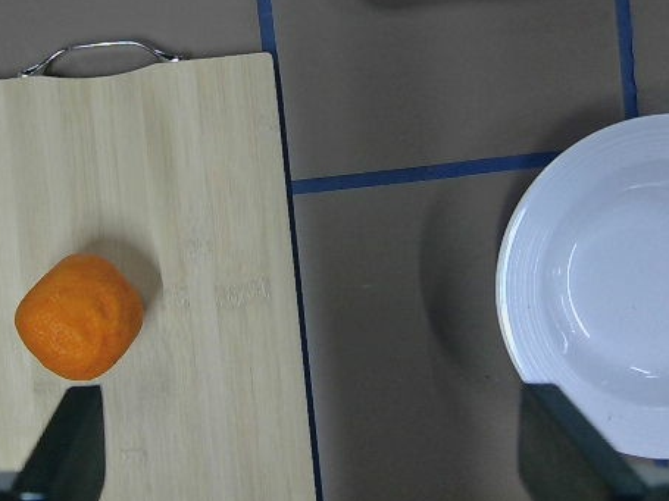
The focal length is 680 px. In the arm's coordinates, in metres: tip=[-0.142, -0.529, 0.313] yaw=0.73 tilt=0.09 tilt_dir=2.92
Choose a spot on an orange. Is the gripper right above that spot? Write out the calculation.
Orange: pixel (80, 318)
Going straight down, the gripper lands at: (294, 225)
Offset right in the image: about -0.131 m
Offset up in the image: about -0.047 m
Image right, in the arm's axes = (cos(yaw), sin(yaw)) = (cos(0.73), sin(0.73)) = (0.745, 0.667)
Image up, in the arm's axes = (-sin(yaw), cos(yaw)) = (-0.667, 0.745)
Move = offset right * image right + offset up * image up = -0.131 * (0.745, 0.667) + (-0.047) * (-0.667, 0.745) = (-0.066, -0.122) m
Target = tip + move = (-0.142, -0.529) + (-0.066, -0.122) = (-0.208, -0.651) m
Length of the move = sqrt((-0.066)^2 + (-0.122)^2) = 0.139 m
Lined up (within 0.02 m)? 0.139 >= 0.02, so no
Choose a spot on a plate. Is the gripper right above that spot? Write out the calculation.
Plate: pixel (609, 250)
Going straight down, the gripper lands at: (294, 225)
Offset right in the image: about 0.215 m
Offset up in the image: about -0.016 m
Image right, in the arm's axes = (cos(yaw), sin(yaw)) = (cos(0.73), sin(0.73)) = (0.745, 0.667)
Image up, in the arm's axes = (-sin(yaw), cos(yaw)) = (-0.667, 0.745)
Move = offset right * image right + offset up * image up = 0.215 * (0.745, 0.667) + (-0.016) * (-0.667, 0.745) = (0.171, 0.131) m
Target = tip + move = (-0.142, -0.529) + (0.171, 0.131) = (0.029, -0.398) m
Length of the move = sqrt(0.171^2 + 0.131^2) = 0.215 m
Lined up (within 0.02 m)? 0.215 >= 0.02, so no
